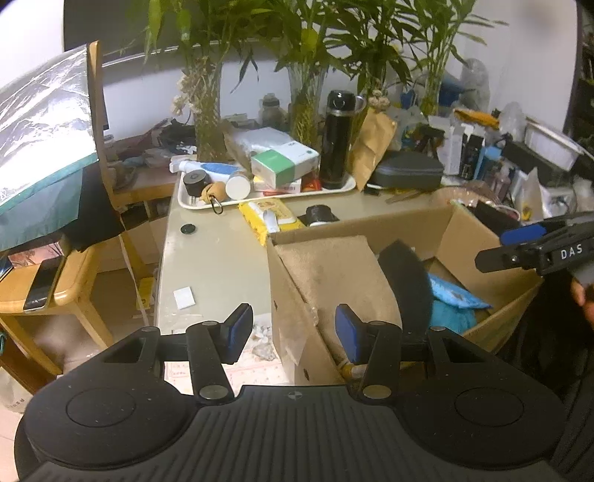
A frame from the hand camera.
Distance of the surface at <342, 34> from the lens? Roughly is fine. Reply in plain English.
The estimated depth of the surface at <342, 34> from the camera is 60 cm.
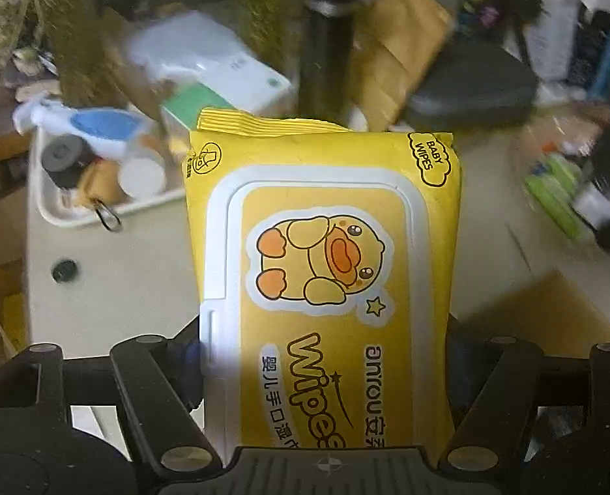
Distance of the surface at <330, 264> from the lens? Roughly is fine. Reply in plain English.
The estimated depth of the surface at <330, 264> from the camera is 11 cm.
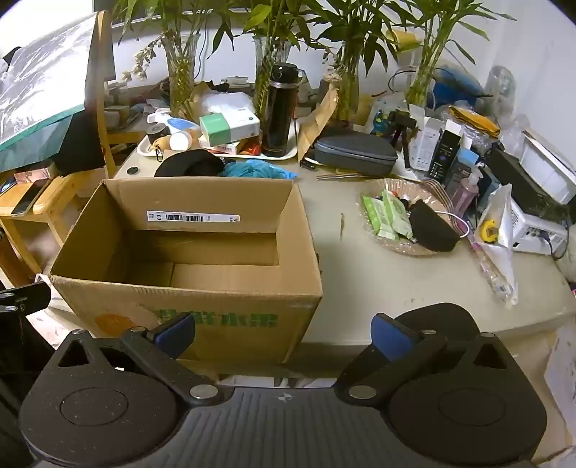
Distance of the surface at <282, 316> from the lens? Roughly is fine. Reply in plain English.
The estimated depth of the surface at <282, 316> from the camera is 24 cm.
